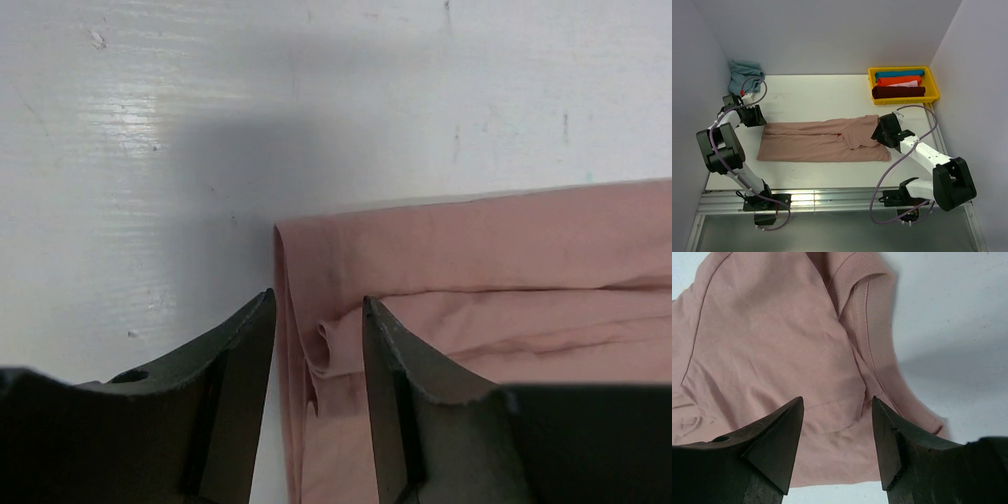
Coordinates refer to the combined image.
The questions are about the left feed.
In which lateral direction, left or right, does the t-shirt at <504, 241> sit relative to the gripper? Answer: To reach the t-shirt at <504, 241>, the hand has to go right.
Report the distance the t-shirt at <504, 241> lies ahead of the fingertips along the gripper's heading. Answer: The gripper's remaining advance to be level with the t-shirt at <504, 241> is 2.5 inches.
